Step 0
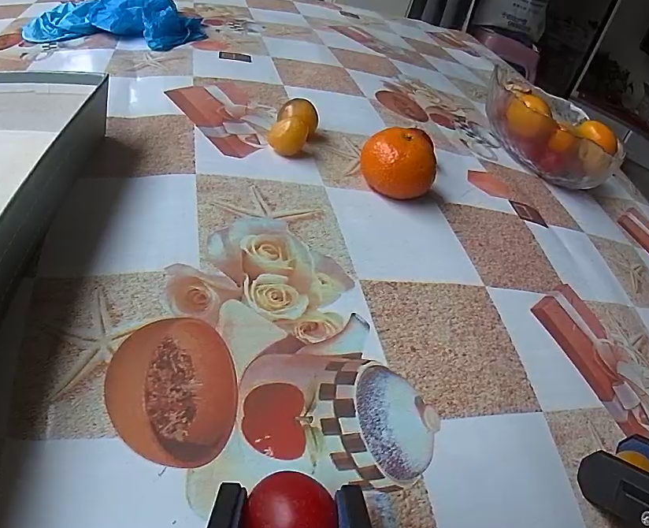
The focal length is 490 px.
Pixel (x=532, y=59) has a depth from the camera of 168.4 cm.
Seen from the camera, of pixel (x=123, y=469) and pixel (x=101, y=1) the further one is pixel (x=101, y=1).
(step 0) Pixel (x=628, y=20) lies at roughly 205.7 cm from the camera.
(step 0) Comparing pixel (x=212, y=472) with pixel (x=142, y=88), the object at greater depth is pixel (x=142, y=88).
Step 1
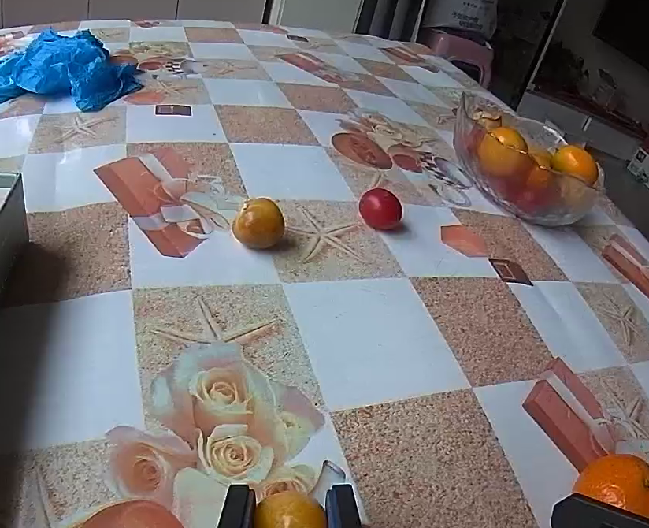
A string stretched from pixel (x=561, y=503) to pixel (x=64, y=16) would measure 171.2 cm.
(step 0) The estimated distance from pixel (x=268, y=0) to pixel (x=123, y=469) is 60.9 cm.
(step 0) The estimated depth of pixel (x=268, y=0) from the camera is 57.0 cm.
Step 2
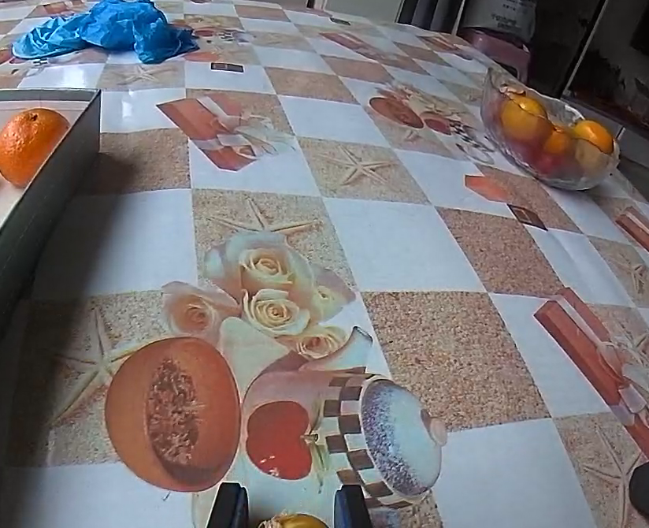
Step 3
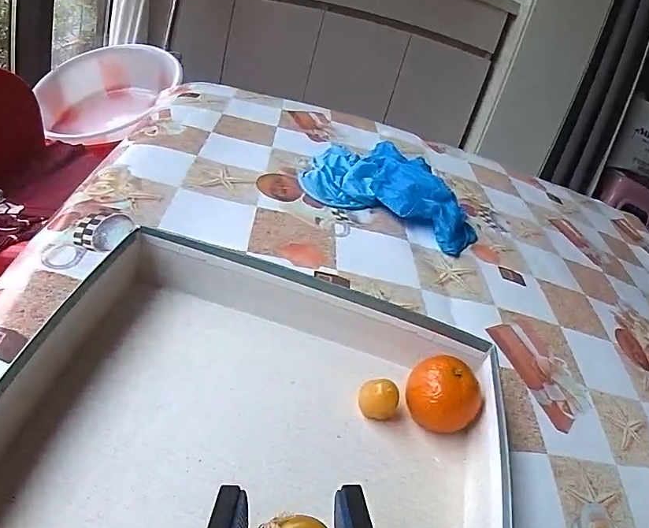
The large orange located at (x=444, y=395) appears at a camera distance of 22.4 cm.
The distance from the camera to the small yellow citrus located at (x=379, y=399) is 22.6 cm.
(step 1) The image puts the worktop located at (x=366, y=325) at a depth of 20.4 cm.
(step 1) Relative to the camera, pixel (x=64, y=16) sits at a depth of 127.2 cm.
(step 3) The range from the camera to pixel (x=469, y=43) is 150.4 cm.
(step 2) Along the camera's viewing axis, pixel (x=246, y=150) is 26.3 cm out.
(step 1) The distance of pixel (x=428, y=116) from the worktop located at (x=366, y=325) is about 31.1 cm.
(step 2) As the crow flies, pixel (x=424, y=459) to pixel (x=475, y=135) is 31.3 cm.
